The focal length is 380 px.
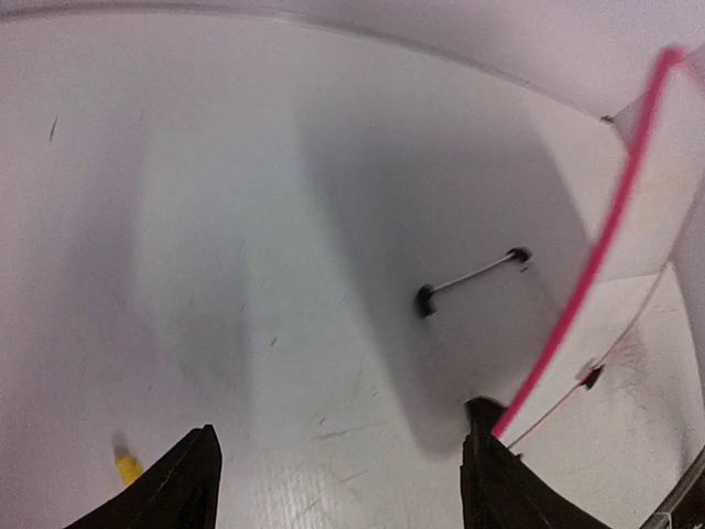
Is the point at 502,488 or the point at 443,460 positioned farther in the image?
the point at 443,460

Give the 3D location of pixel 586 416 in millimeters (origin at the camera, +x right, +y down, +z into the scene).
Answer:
(269, 175, 329)

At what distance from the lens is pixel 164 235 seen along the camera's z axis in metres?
0.254

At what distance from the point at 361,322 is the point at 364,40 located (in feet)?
1.168

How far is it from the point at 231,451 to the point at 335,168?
0.795 feet

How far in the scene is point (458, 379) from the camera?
29.1 centimetres

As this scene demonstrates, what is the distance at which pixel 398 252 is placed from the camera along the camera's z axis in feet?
1.034

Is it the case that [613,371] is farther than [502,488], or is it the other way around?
[613,371]

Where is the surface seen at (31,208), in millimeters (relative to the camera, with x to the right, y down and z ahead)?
(-243, -38, 221)

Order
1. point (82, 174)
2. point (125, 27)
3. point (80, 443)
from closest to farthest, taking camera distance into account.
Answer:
1. point (80, 443)
2. point (82, 174)
3. point (125, 27)

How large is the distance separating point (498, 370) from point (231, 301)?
23.5cm

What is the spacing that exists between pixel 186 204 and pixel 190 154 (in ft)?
0.156

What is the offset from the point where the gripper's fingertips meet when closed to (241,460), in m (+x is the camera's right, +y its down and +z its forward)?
(-0.067, 0.081, 0.122)

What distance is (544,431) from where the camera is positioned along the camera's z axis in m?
0.303

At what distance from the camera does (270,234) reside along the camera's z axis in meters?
0.281

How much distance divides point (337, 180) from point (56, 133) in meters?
0.258

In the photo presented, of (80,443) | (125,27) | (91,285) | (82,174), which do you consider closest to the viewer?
(80,443)

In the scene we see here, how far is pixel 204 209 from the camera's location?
27.1 cm

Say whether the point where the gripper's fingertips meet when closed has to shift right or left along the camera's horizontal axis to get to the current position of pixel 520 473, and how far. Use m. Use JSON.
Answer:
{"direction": "right", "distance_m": 0.038}

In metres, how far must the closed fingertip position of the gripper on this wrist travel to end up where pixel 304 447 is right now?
0.161

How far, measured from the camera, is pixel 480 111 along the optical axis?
0.448m

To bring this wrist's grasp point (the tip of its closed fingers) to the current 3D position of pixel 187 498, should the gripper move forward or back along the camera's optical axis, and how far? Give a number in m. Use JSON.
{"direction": "back", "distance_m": 0.020}

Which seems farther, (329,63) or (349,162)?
(329,63)

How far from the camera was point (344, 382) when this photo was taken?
259 mm

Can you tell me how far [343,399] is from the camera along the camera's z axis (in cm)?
25.5

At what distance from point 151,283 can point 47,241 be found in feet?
0.303

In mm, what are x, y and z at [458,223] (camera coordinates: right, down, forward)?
(113, -34, 353)
